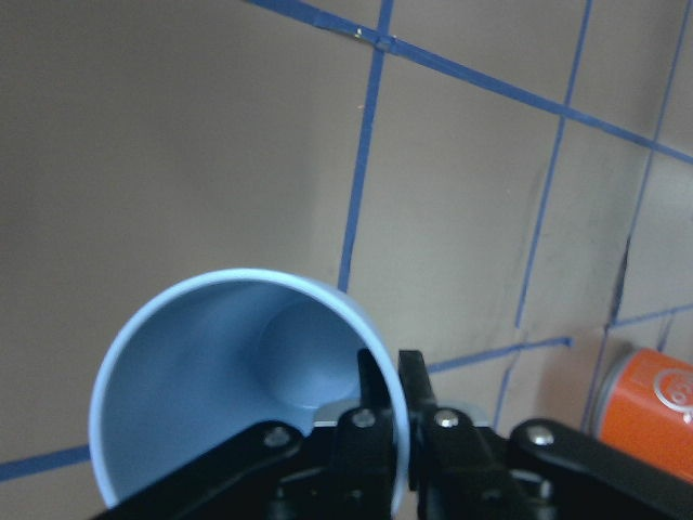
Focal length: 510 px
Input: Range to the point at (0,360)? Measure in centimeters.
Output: 22.4
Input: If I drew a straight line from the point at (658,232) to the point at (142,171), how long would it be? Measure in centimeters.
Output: 71.4
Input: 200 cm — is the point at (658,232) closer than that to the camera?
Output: yes
